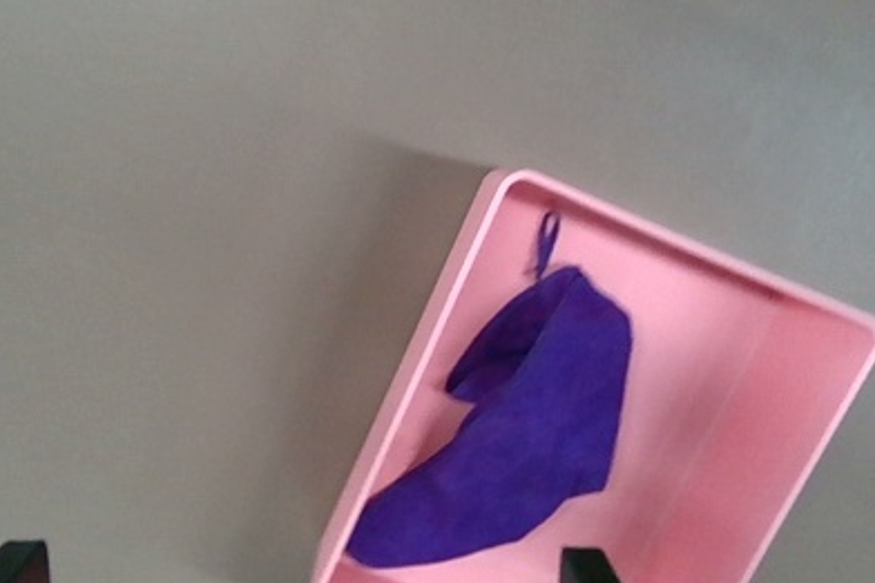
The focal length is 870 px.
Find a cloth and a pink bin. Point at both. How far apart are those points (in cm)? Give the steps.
Cloth: at (536, 427), depth ~ 56.0 cm
Pink bin: at (768, 450), depth ~ 53.6 cm
Gap in the image plane ~ 14.1 cm
Depth gap = 56.0 - 53.6 = 2.4 cm
Distance = sqrt(gap in the image plane**2 + depth gap**2) = sqrt(14.1**2 + 2.4**2) = 14.3 cm
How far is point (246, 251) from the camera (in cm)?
56.9
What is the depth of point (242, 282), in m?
0.574
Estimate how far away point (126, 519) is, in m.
0.612
